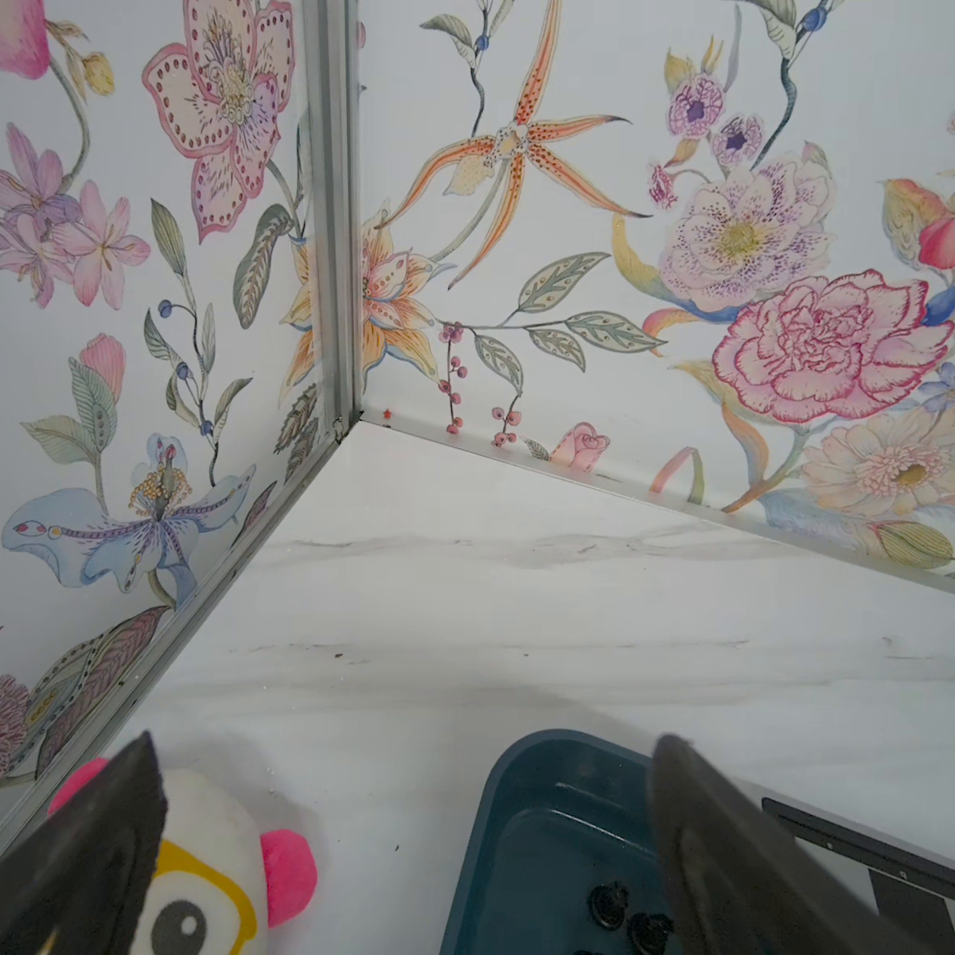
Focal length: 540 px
Question: Taking the black pawn at pixel column 608, row 897 as zero, is the gripper's sideways error toward the camera's right or left? Return JSON.
Answer: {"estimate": "left"}

Question: To bring the plush toy at pixel column 236, row 880 into the middle of the view after focusing on the black pawn at pixel column 608, row 897, should I tell the operator to pan left or right? Return JSON.
Answer: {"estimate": "left"}

